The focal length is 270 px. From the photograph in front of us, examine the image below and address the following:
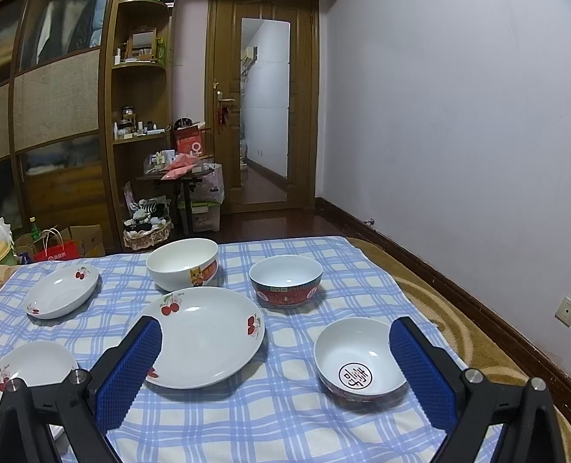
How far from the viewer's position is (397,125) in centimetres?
135.1

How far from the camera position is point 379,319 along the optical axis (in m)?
0.373

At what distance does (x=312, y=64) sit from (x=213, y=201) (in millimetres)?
1408

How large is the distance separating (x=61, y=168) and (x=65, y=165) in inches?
1.32

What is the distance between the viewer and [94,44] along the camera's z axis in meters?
0.919

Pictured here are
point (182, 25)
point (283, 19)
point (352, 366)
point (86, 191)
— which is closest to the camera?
point (352, 366)

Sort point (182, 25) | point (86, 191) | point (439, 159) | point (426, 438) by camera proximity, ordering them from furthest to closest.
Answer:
point (182, 25) → point (86, 191) → point (439, 159) → point (426, 438)

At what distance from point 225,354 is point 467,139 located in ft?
3.970

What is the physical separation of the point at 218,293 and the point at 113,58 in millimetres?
1447

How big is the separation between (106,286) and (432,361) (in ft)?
1.733

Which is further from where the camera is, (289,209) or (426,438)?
(289,209)

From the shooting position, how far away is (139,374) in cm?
7.5

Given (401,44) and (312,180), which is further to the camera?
(312,180)

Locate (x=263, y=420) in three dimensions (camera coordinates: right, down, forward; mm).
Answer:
(-21, 188, 220)

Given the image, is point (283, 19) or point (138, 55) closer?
point (138, 55)

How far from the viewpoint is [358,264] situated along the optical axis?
0.534 meters

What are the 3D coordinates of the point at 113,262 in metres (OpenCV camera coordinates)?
(-0.380, 0.067, 0.508)

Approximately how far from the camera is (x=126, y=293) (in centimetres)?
40.9

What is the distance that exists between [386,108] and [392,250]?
849mm

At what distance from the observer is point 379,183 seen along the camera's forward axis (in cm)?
160.4

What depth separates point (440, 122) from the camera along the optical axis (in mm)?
1056

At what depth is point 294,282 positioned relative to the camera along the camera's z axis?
1.452 ft

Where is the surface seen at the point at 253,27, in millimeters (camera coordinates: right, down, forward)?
(-233, -1635, 1688)
